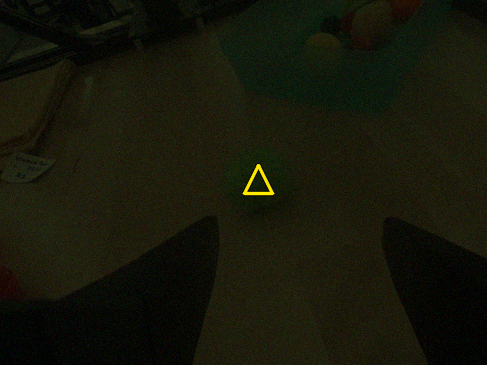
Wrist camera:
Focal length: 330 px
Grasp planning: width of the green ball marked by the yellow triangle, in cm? Just about 5.1 cm.
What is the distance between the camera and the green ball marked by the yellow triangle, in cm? It's roughly 23.8 cm from the lens.
